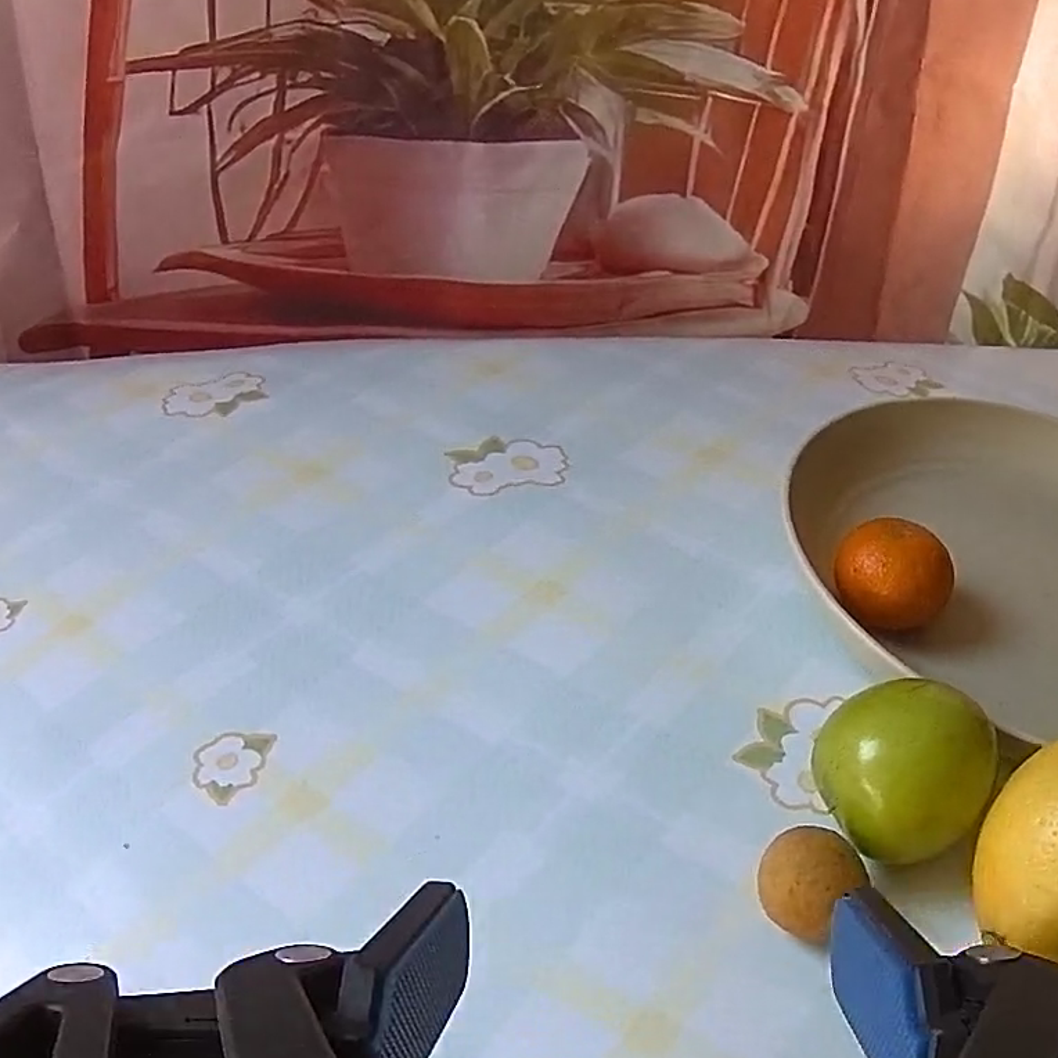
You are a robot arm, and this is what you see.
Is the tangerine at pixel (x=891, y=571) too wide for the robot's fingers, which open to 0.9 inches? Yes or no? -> yes
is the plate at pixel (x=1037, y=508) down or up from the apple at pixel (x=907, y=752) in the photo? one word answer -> up
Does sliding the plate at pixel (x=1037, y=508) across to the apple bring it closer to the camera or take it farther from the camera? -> closer
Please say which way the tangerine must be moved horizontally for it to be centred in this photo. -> left
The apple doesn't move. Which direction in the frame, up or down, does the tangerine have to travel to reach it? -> down
